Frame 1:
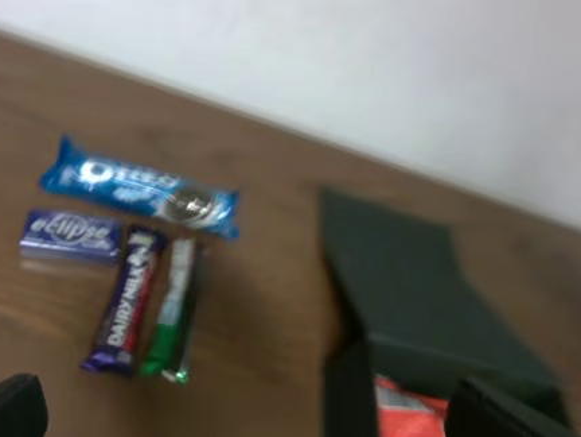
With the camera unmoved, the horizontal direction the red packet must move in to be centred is left.
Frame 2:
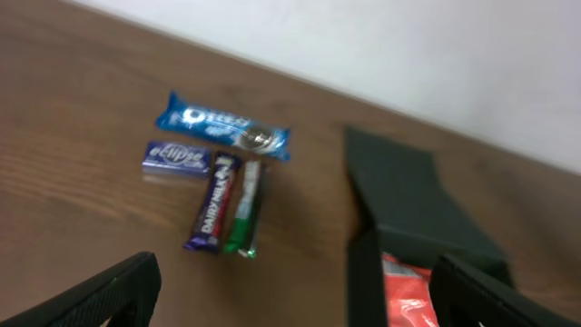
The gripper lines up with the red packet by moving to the right.
